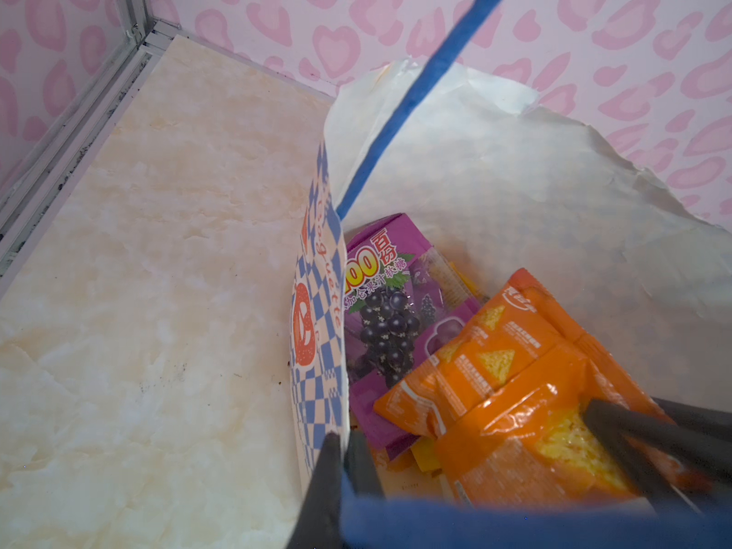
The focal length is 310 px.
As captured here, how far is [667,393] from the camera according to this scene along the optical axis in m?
0.242

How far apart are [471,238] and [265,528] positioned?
0.323 m

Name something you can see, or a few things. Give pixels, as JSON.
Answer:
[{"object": "blue cord handle", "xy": [413, 95]}]

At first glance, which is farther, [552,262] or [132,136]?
[132,136]

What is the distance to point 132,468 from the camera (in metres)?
0.253

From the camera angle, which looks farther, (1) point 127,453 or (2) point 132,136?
(2) point 132,136

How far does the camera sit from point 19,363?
0.813 feet

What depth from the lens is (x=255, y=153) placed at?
0.418 metres

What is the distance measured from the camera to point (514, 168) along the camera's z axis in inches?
8.89

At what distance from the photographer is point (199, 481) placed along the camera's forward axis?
0.268m

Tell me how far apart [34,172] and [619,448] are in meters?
0.591

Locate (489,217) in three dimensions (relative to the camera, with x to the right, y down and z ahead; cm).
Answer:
(10.9, -4.7, 28.4)

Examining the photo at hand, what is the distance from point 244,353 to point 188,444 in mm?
90

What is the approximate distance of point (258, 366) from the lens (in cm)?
32.2

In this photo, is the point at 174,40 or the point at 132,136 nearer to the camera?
the point at 132,136

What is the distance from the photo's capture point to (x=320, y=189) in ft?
0.409

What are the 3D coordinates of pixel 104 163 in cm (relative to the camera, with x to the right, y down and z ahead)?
(-30.6, -12.1, 33.5)

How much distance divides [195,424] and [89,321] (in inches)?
5.50
